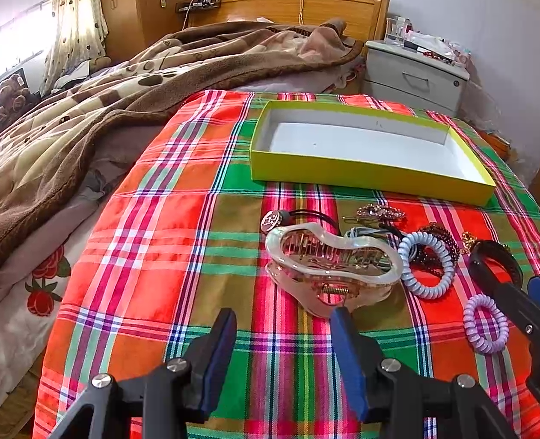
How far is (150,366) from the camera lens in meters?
0.134

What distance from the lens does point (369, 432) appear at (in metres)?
0.105

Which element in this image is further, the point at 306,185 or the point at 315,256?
the point at 306,185

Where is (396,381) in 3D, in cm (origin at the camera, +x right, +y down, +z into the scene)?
(3.8, 4.8, 6.1)

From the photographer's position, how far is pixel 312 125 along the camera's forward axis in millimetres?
351

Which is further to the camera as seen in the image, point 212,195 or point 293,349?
point 212,195

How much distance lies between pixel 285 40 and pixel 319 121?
2.923 ft

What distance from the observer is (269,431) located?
0.362ft

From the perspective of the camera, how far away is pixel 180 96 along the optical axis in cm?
50.7

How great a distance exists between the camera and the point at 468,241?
203 mm

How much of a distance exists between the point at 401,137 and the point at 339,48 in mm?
695

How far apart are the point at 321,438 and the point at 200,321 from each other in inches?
4.18

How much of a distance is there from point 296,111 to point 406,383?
0.354 metres

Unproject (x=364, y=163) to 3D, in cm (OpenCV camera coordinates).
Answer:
(8.7, -5.4, 22.9)

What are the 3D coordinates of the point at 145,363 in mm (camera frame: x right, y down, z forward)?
(-80, 88, 135)

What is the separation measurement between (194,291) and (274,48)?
112.1 cm

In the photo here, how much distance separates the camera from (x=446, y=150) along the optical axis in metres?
0.324

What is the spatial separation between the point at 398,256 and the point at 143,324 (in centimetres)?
17.9

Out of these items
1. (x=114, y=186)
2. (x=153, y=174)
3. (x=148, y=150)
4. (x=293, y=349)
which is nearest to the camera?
(x=293, y=349)

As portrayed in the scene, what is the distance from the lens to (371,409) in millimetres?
57

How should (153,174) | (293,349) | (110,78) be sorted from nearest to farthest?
1. (293,349)
2. (153,174)
3. (110,78)

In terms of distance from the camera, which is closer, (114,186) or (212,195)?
(212,195)

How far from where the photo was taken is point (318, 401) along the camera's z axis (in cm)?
12.1
